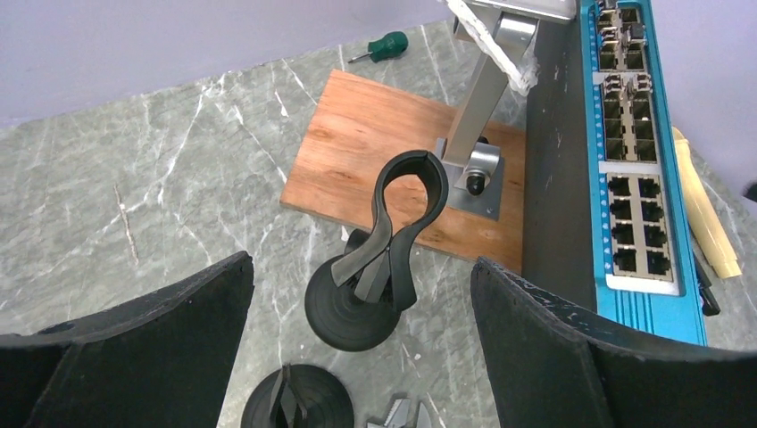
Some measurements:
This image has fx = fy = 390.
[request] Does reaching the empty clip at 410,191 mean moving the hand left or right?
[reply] Right.
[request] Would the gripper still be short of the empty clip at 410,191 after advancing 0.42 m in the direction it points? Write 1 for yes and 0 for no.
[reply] 0
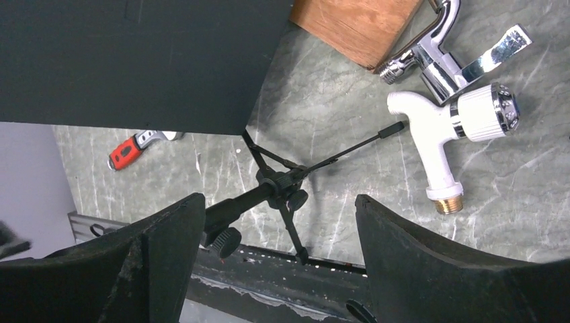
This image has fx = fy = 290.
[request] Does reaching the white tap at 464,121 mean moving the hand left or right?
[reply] Right.
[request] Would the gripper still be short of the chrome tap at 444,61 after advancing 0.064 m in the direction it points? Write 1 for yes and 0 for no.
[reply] 1
